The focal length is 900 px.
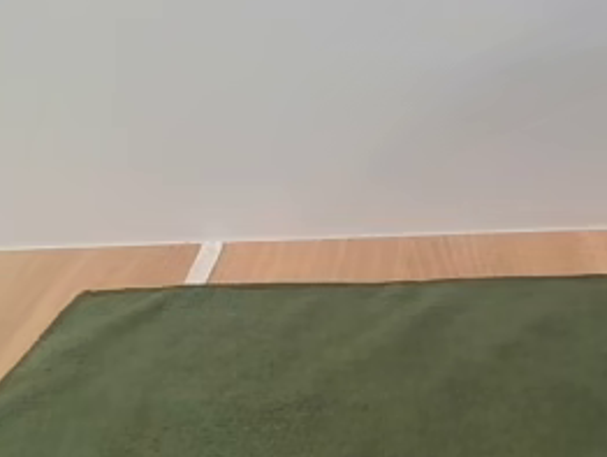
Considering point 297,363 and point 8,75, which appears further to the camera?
point 8,75

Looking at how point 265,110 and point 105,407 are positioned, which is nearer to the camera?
point 105,407

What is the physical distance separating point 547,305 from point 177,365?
6.67 inches

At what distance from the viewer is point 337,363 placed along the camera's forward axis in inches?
15.45

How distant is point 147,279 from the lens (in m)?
0.488

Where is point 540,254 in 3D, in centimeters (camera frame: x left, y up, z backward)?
(-12.3, -1.3, -45.8)

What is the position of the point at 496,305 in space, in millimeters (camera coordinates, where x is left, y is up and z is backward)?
(-91, -36, -416)

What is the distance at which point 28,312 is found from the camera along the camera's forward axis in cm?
47.4

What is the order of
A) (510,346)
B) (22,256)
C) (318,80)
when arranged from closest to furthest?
(510,346) → (318,80) → (22,256)

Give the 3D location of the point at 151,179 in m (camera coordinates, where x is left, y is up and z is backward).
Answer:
(0.079, 0.026, -0.507)

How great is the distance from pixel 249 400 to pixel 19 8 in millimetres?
230

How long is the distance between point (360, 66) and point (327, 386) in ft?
0.547

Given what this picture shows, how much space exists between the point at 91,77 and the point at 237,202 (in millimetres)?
96

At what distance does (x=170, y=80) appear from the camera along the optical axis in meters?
0.477

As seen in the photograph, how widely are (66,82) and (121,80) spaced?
2.9cm

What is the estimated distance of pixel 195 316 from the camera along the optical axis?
0.444 m

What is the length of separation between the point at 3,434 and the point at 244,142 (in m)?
0.188

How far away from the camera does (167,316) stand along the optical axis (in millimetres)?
447

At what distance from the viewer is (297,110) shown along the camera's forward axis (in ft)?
1.553

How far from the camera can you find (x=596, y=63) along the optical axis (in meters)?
0.434

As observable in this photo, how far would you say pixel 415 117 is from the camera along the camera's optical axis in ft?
1.523

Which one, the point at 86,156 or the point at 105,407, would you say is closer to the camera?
the point at 105,407

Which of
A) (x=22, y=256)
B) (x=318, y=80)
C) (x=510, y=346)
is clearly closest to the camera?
(x=510, y=346)
